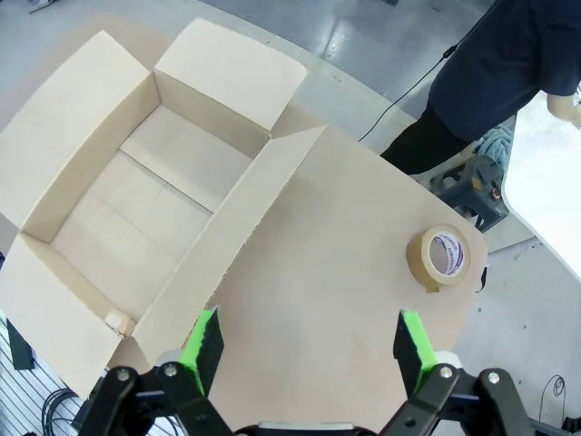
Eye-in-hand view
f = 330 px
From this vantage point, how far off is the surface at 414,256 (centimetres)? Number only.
53.9
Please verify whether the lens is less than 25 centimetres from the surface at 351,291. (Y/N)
N
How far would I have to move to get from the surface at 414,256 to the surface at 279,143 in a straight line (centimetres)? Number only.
30.4
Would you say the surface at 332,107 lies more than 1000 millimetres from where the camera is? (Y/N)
Y
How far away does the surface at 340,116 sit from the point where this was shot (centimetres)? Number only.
168.5
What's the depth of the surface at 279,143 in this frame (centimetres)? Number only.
44.2
